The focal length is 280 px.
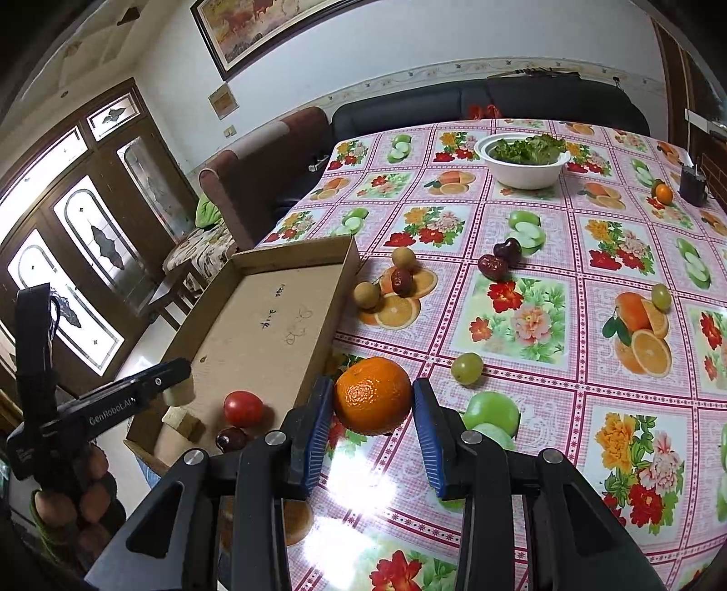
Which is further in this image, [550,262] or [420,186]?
[420,186]

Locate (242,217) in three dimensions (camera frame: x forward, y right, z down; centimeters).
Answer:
(127.4, -66.3, -49.3)

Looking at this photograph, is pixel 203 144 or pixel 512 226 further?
pixel 203 144

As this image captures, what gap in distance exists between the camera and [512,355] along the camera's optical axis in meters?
0.20

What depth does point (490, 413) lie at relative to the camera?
174 mm

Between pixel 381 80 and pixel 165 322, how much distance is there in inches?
110.20

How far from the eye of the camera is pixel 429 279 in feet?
0.92

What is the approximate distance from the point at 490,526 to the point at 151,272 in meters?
3.40

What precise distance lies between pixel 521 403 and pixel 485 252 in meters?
0.17

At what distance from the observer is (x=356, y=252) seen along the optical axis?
318mm

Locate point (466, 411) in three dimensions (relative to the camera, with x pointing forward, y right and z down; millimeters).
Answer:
(181, 68, 69)

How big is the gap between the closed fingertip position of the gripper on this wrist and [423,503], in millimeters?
91

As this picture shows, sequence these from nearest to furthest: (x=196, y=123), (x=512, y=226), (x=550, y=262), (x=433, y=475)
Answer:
(x=433, y=475) → (x=550, y=262) → (x=512, y=226) → (x=196, y=123)

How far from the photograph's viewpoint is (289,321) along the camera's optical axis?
0.29 m

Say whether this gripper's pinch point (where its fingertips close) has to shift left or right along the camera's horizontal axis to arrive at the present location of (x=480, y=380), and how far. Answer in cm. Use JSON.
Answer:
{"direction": "right", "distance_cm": 8.0}

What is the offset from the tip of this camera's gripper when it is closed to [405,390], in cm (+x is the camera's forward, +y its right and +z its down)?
(-1.7, 1.3, -0.4)

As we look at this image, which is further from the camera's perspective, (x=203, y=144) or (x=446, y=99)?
(x=203, y=144)

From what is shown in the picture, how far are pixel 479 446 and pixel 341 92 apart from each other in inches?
81.72

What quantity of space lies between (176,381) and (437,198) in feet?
1.29

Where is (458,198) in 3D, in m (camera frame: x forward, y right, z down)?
(0.363, 0.124, -0.163)

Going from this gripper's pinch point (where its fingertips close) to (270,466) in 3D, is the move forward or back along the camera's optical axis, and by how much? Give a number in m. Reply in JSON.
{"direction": "back", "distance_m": 0.065}

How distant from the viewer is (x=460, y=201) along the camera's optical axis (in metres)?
0.36

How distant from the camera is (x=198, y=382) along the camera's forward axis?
0.888 ft

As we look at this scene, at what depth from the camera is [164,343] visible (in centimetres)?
198.6

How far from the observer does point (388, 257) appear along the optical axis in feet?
1.07

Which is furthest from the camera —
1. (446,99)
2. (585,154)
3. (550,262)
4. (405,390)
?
(446,99)

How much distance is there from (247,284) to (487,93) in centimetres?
144.6
